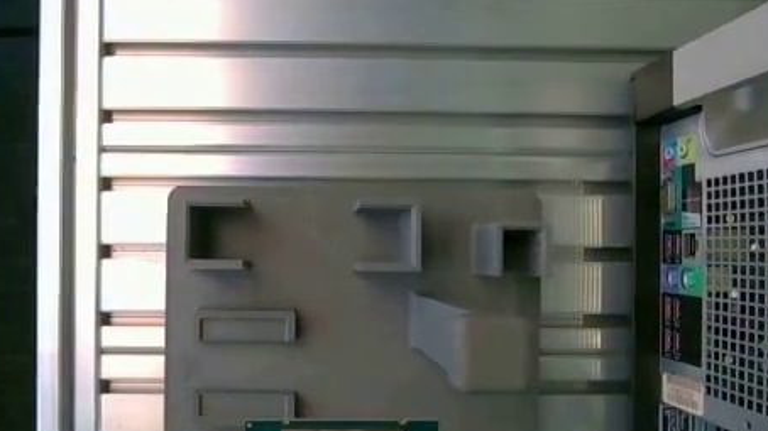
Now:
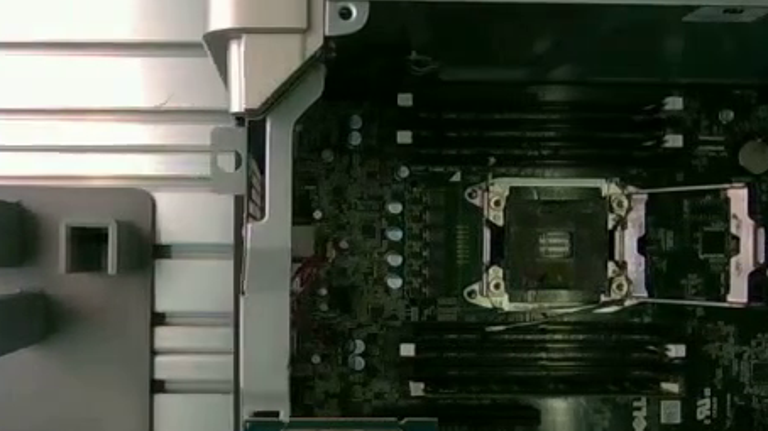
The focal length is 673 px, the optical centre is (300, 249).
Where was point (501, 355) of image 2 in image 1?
out of view
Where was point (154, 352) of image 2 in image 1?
[541, 353]
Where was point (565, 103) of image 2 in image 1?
out of view
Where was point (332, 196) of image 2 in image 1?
hidden
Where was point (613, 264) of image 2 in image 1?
out of view
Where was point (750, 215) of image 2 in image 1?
out of view
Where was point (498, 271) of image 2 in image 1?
out of view
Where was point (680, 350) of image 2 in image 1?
out of view
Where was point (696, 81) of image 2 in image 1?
out of view
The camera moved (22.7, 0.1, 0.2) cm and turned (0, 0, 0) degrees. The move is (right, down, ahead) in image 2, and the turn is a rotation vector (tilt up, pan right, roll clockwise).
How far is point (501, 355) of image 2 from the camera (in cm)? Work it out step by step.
In image 1: out of view, so can't triangulate
Depth: about 37.6 cm
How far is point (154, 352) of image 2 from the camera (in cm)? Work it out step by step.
In image 1: (541, 353)
Lens distortion: small
Corrected for the turn = (541, 353) rotated by (0, 0, 0) degrees = (541, 353)
Shift in x = 541 - 154 = 387 px
Pixels from centre = 541 - 300 = 241 px
Depth = (focal length * move right - pixels from centre * move ahead) / shift = (673 * 22.7 - 241 * 0.2) / 387 = (15277.1 - 48.2) / 387 = 15228.9 / 387 = 39.4 cm
